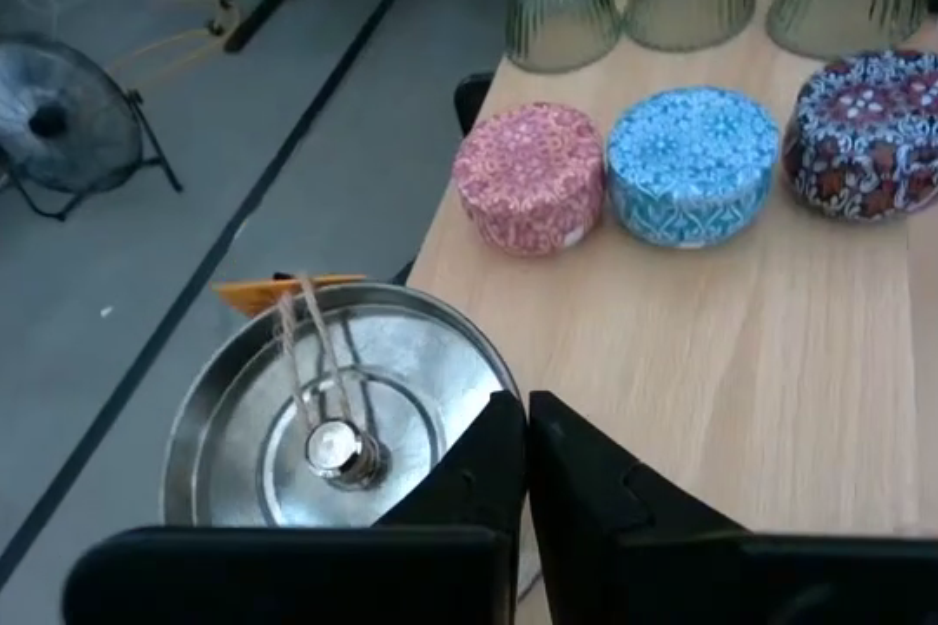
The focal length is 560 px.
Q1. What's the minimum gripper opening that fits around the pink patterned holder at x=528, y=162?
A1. 5.8 centimetres

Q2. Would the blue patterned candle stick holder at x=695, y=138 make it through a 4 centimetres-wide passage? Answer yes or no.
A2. no

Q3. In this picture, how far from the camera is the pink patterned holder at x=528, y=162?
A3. 22.6 centimetres

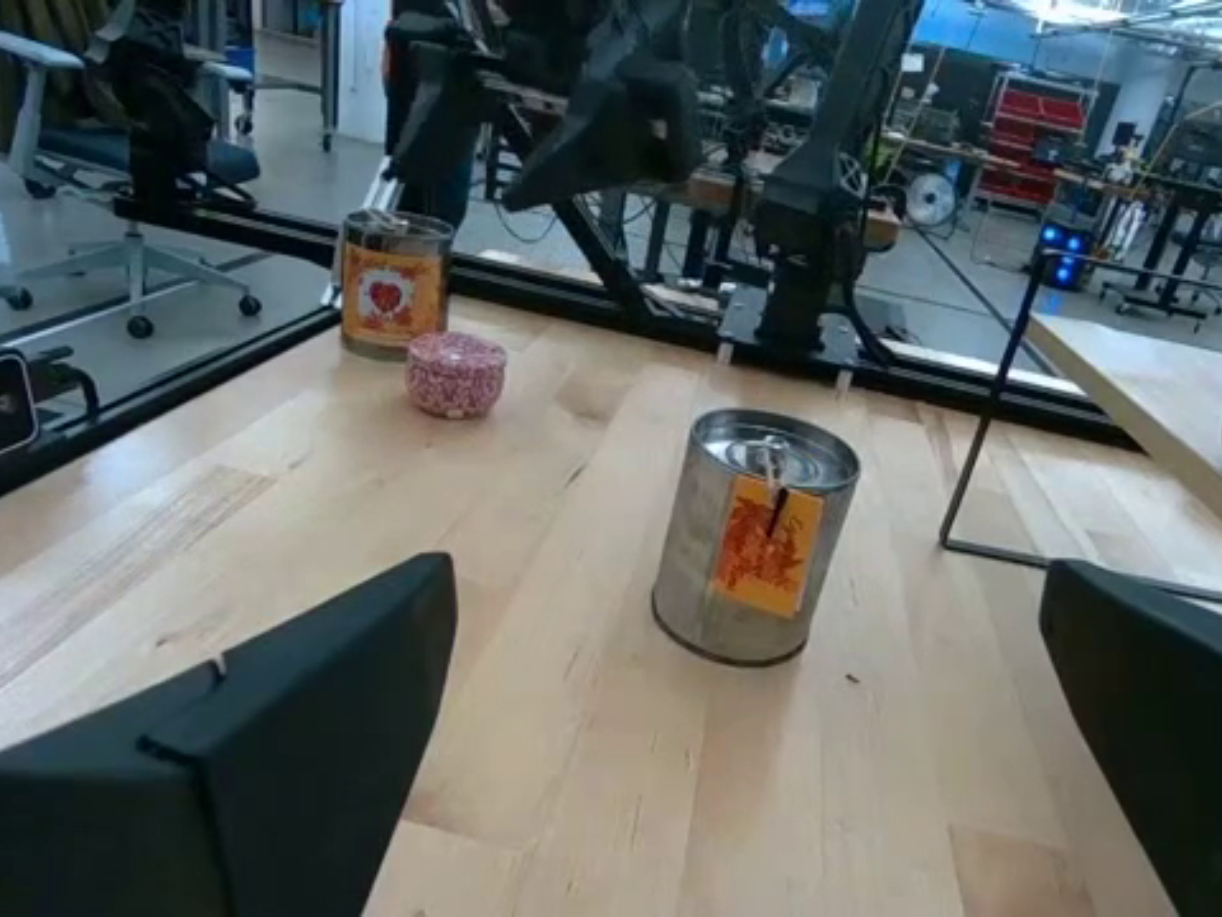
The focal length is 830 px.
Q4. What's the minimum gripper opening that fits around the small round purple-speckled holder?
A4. 5.7 centimetres

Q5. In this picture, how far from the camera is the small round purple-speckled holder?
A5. 51.0 centimetres

